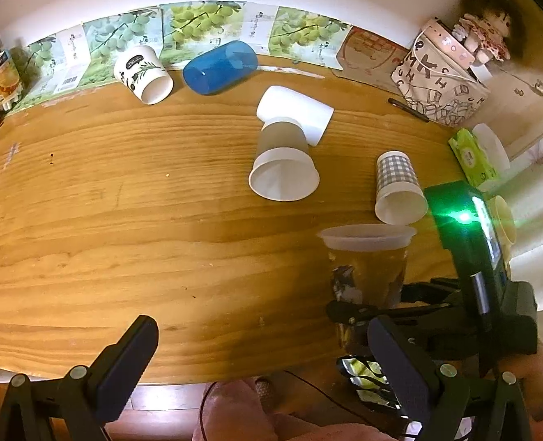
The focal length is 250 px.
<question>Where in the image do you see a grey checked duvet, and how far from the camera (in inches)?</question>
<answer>I don't see a grey checked duvet.</answer>
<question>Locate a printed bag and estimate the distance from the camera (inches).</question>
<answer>(440, 87), 15.4 inches</answer>
